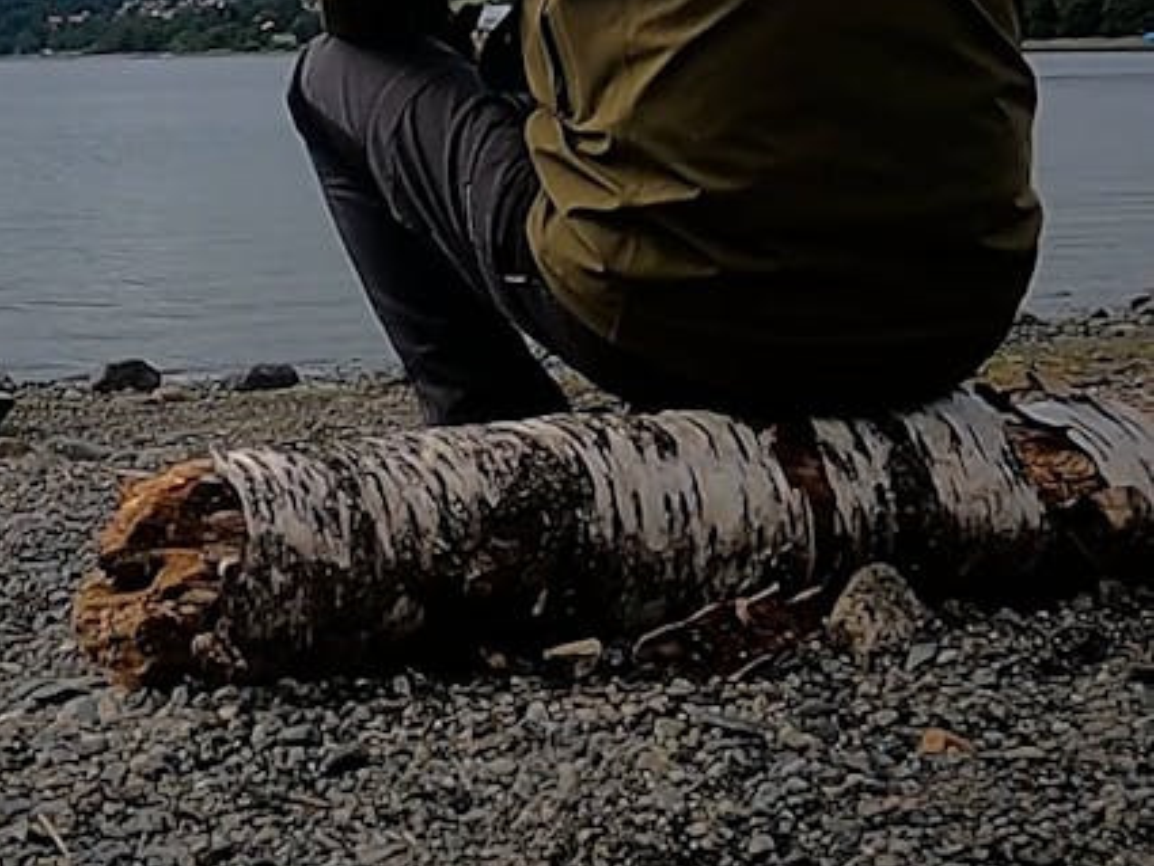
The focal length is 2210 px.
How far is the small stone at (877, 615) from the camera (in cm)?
421.9
